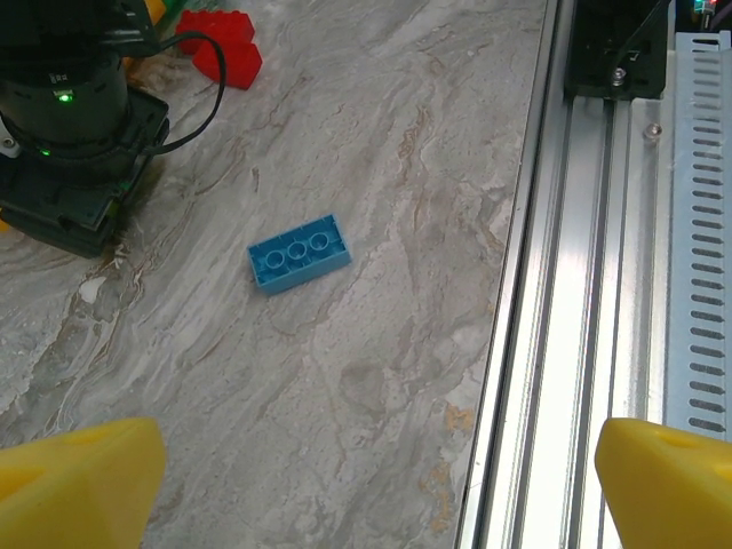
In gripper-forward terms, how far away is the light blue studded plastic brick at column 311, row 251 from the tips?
About 21.3cm.

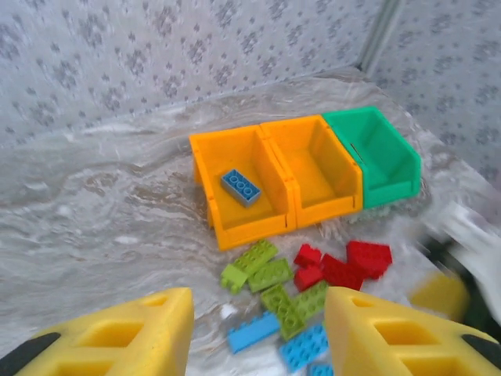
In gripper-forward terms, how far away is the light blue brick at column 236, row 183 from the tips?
About 39.2cm.

